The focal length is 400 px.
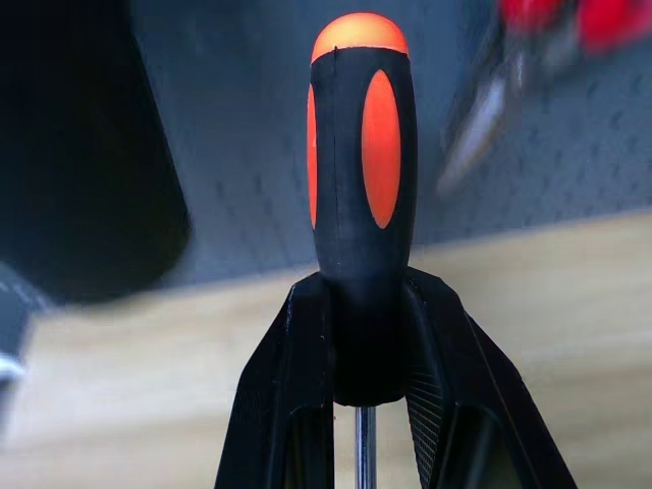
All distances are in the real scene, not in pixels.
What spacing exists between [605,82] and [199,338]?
0.338 metres

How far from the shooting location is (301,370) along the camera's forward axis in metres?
0.064

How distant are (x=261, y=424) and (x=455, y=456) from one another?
3.1 centimetres

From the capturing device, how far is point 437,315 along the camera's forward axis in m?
0.073

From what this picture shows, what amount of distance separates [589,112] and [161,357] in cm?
36.3

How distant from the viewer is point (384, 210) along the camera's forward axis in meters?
0.081

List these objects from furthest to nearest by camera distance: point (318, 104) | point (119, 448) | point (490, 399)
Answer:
point (119, 448) → point (318, 104) → point (490, 399)

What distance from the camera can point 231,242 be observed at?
35.0 cm

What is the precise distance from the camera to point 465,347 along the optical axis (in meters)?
0.067

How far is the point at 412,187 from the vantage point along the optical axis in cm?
8.6

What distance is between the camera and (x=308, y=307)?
2.98 inches

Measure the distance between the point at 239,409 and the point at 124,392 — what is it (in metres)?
0.309

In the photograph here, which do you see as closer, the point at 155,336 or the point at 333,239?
the point at 333,239

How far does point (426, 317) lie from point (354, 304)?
0.055 feet

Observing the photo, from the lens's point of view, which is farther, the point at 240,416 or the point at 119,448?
the point at 119,448

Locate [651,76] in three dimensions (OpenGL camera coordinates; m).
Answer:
(0.196, 0.102, -0.238)

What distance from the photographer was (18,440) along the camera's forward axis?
312mm

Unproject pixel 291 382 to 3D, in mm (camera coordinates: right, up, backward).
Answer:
(-5, -21, -63)

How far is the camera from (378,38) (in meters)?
0.078

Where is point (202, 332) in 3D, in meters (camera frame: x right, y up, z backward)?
(-0.103, -0.073, -0.335)

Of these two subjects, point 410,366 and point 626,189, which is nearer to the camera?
point 410,366

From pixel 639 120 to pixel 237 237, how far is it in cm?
30.9

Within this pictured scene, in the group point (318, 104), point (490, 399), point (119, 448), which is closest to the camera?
point (490, 399)
